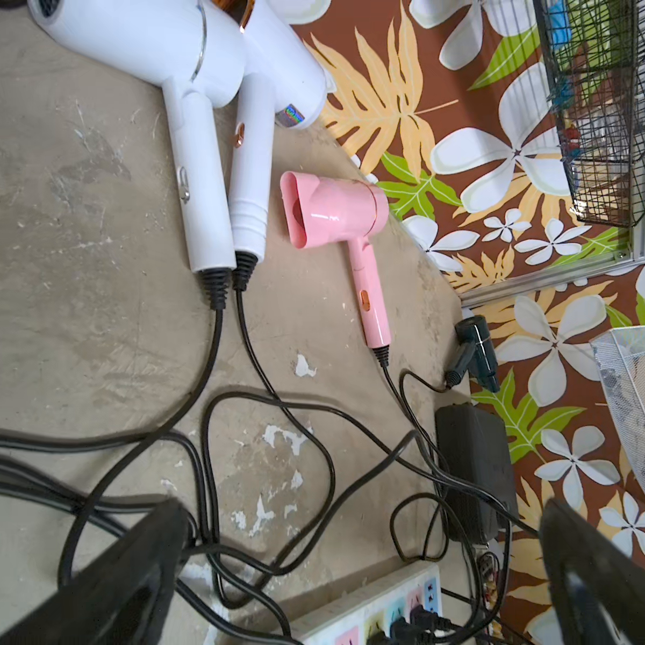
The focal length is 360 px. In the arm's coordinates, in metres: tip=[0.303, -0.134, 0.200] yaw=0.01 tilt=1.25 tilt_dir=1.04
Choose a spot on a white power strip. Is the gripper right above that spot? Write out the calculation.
White power strip: at (347, 621)
Spot straight below the gripper: (62, 520)
Offset right in the image ≈ 0.214 m
Offset up in the image ≈ -0.070 m
Image right, in the arm's axes = (cos(yaw), sin(yaw)) = (cos(0.01), sin(0.01)) = (1.000, 0.010)
Image up, in the arm's axes = (-sin(yaw), cos(yaw)) = (-0.010, 1.000)
Move = offset right · image right + offset up · image up = 0.214 · (1.000, 0.010) + (-0.070) · (-0.010, 1.000) = (0.215, -0.068) m
New position = tip + move = (0.303, -0.134) + (0.215, -0.068) = (0.518, -0.202) m
Distance to move = √(0.215² + (-0.068)²) = 0.225 m
Lined up (within 0.02 m)? 0.225 ≥ 0.02, so no
